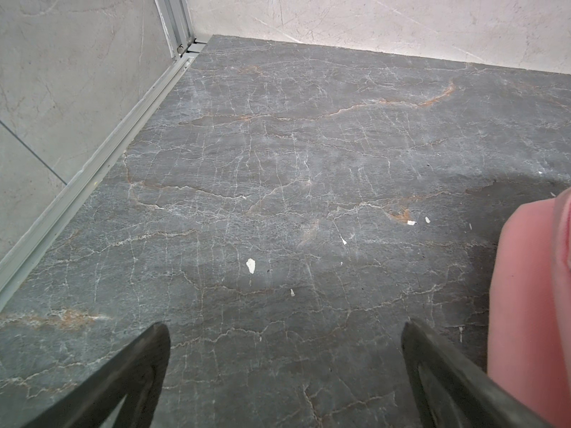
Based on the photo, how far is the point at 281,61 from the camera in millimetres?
319

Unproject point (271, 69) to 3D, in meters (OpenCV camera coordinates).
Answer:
(-0.018, -0.178, 0.307)

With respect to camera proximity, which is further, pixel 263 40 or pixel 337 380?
pixel 263 40

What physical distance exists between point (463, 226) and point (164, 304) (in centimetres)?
22.5

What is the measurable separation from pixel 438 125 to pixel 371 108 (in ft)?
0.239

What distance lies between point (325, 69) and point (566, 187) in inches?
10.74

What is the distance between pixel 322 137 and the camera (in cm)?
24.0

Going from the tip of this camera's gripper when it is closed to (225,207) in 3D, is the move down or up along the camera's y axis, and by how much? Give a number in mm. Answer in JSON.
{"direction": "up", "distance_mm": 53}

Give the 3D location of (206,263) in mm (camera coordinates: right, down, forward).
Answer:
(-56, 32, 171)

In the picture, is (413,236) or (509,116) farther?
(509,116)

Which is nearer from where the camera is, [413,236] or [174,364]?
[174,364]

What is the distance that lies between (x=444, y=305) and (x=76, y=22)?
41.1cm

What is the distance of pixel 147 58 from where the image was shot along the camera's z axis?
0.339 meters

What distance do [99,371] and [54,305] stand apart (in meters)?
0.126

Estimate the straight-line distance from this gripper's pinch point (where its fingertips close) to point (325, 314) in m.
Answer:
0.065

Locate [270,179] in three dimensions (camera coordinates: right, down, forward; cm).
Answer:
(-1.3, -2.9, 21.0)

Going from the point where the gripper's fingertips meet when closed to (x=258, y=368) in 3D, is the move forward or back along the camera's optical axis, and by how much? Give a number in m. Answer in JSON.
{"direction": "forward", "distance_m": 0.043}

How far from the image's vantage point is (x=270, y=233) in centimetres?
18.3

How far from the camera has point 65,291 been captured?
0.524 ft

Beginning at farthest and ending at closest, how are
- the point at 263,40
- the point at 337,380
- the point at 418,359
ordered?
the point at 263,40
the point at 337,380
the point at 418,359

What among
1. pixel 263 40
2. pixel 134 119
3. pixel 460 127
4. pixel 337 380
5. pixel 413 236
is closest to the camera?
pixel 337 380

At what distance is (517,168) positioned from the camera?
0.222 metres

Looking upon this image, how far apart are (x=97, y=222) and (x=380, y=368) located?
0.720 feet

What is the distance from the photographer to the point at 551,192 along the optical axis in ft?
0.680

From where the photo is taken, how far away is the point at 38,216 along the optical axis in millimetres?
239

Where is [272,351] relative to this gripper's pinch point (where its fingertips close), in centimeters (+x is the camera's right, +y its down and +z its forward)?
(-0.8, 2.8, 4.7)

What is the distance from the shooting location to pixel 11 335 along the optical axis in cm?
14.6
